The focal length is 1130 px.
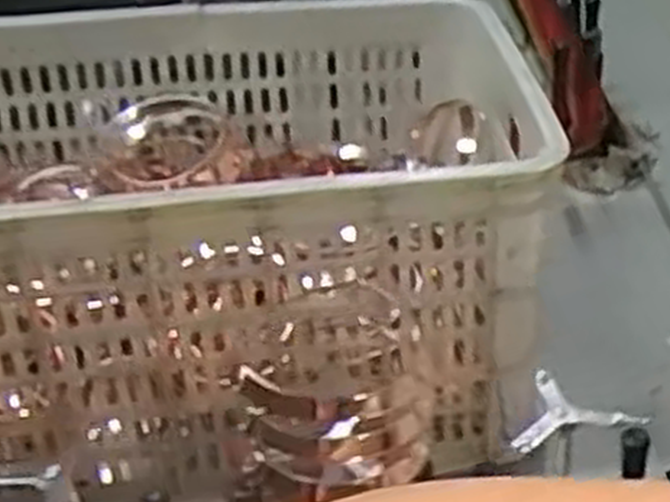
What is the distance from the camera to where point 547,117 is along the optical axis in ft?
3.08

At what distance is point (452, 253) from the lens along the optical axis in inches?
32.97

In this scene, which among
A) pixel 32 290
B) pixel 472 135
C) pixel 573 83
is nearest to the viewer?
pixel 32 290

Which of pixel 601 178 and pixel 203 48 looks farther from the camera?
pixel 601 178

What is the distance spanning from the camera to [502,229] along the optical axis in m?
0.82

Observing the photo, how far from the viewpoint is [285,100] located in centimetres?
108.7

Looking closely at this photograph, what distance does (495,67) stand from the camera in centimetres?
107.0

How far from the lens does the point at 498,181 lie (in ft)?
2.61

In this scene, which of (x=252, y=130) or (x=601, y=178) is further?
(x=601, y=178)

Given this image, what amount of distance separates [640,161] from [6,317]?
2.608ft

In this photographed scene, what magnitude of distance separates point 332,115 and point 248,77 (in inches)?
3.44

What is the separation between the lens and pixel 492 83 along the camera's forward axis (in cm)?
107.9

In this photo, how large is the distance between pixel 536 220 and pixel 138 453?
35.9 centimetres

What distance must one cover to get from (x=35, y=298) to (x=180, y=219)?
0.377 feet

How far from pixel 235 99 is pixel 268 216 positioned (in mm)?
323

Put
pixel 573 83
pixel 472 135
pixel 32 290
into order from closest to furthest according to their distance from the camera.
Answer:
pixel 32 290, pixel 472 135, pixel 573 83

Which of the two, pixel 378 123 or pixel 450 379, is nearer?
pixel 450 379

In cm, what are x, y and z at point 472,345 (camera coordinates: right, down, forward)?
(10.7, 7.3, 87.8)

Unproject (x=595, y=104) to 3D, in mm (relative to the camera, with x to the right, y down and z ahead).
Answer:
(312, -175, 1324)

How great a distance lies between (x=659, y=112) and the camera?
152.4cm

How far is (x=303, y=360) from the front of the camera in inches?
35.05

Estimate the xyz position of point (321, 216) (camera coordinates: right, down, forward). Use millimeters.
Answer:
(-9, -24, 798)

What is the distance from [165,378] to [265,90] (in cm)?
33.1
